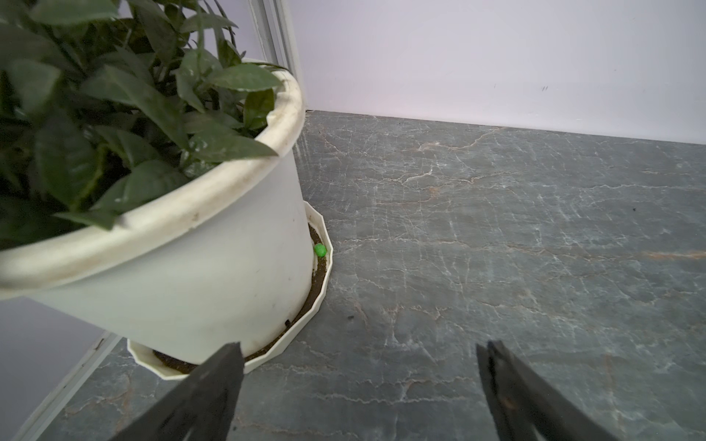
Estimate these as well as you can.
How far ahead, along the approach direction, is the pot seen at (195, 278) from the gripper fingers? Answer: Approximately 0.020 meters.
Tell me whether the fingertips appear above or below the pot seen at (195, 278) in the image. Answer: Below.
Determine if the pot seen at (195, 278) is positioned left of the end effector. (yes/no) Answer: Yes.
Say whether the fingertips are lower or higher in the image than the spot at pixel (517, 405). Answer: Higher.
